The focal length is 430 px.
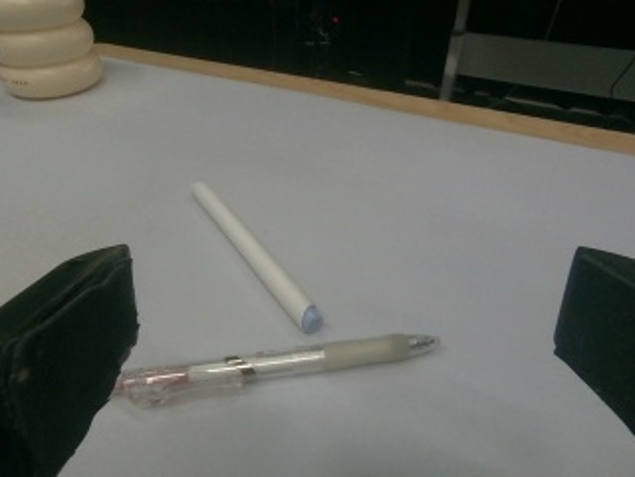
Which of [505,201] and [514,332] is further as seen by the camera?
[505,201]

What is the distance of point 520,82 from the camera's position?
154.6 centimetres

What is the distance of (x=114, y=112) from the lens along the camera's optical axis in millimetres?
411

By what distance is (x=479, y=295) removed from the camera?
0.758 ft

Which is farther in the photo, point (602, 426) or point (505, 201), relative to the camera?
point (505, 201)

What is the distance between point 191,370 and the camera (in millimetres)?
181

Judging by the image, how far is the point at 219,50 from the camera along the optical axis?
1529 mm

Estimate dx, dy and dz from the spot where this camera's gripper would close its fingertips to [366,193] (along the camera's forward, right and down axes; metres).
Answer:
(0.192, 0.029, -0.038)

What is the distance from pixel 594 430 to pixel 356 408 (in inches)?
3.70

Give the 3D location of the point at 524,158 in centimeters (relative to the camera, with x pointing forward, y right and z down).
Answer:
(34.8, 16.4, -6.4)

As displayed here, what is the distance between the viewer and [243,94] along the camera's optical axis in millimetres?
450

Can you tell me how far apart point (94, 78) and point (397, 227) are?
38.3 cm

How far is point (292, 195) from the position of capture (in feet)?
0.99

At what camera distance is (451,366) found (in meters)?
0.20

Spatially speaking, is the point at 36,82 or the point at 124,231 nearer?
the point at 124,231

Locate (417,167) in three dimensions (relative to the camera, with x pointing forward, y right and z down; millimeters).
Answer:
(334, 76, -54)

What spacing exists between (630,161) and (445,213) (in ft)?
0.57

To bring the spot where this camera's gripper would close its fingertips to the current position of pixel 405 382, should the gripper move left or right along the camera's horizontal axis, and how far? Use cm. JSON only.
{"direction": "right", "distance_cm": 3.4}

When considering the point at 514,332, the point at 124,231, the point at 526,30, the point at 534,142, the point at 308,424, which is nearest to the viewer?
the point at 308,424

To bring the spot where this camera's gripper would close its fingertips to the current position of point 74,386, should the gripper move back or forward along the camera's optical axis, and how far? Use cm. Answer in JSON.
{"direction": "back", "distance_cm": 4.8}

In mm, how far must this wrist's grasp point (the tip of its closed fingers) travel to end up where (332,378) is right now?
95

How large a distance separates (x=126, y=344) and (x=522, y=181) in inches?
12.21

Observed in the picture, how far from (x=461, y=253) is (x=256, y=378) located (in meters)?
0.14

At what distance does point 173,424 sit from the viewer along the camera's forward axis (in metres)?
0.17

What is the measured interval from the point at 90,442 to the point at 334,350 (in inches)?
4.10

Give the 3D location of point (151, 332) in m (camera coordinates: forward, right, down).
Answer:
(0.207, -0.081, 0.046)

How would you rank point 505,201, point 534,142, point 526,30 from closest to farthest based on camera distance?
1. point 505,201
2. point 534,142
3. point 526,30
